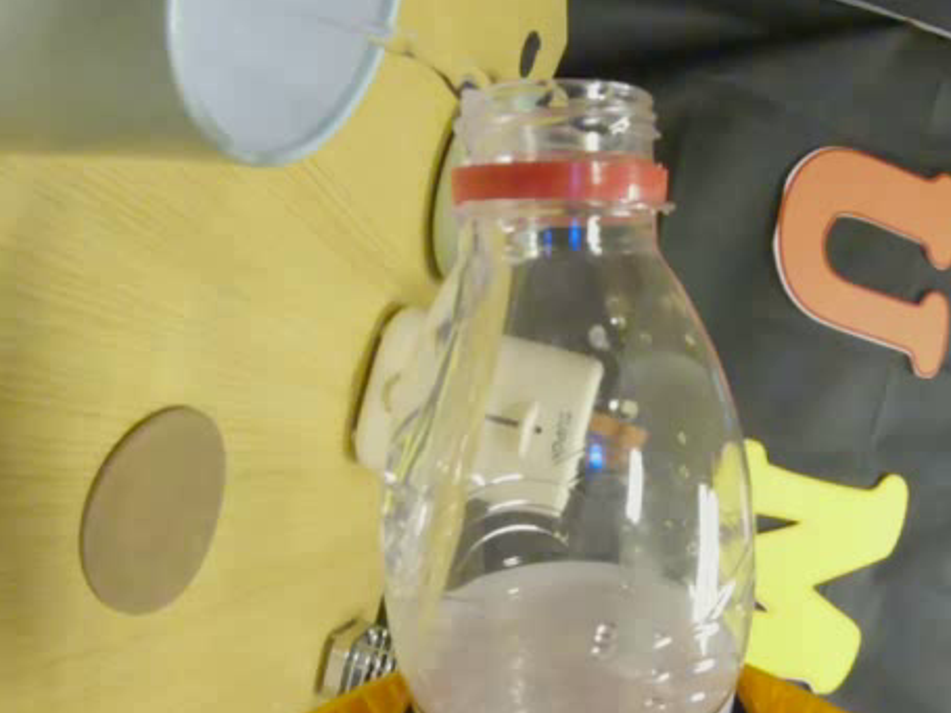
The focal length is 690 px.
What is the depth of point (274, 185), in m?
0.329
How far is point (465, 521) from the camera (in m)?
0.094
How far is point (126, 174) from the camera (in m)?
0.218
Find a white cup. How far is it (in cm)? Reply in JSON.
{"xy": [138, 9], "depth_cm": 5.6}
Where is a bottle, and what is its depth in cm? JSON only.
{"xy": [565, 465], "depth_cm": 9.2}
